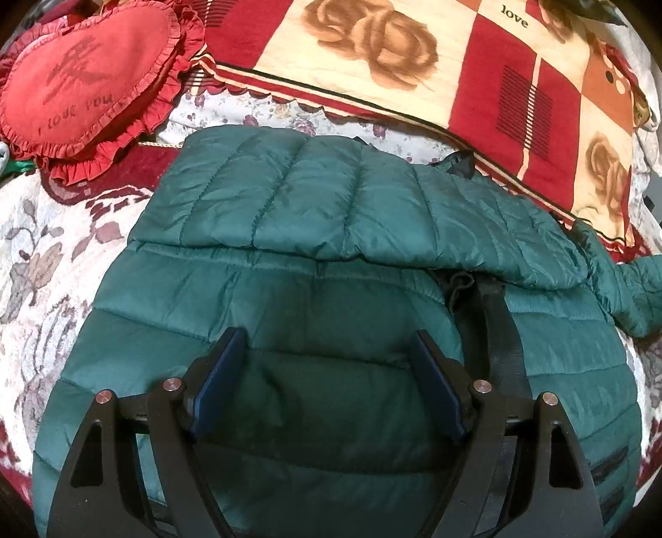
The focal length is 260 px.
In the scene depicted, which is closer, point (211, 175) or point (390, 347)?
point (390, 347)

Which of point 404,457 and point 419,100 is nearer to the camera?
point 404,457

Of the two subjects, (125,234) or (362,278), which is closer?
(362,278)

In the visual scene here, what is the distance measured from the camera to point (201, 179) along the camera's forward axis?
157 mm

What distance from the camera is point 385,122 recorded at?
0.29 metres

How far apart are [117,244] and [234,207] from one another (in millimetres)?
139

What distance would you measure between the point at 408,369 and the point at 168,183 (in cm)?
19.6

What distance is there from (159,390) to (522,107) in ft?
1.67

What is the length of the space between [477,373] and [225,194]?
171mm

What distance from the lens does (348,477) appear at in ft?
0.23

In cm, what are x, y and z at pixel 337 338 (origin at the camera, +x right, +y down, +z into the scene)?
(0.3, 3.0, 11.1)

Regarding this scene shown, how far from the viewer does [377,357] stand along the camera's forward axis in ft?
0.35

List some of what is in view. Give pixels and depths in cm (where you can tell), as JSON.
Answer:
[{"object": "floral bedspread", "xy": [38, 246]}, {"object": "red heart cushion", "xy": [85, 86]}, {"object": "rose-patterned blanket", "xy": [372, 56], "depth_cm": 26.3}]

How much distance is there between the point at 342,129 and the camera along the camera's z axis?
0.30m

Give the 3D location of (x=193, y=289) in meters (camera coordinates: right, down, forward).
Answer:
(-0.068, 0.010, 0.116)

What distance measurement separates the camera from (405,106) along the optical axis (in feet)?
0.91

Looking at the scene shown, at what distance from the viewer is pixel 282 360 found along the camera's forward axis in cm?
10.1

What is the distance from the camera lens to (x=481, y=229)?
154mm
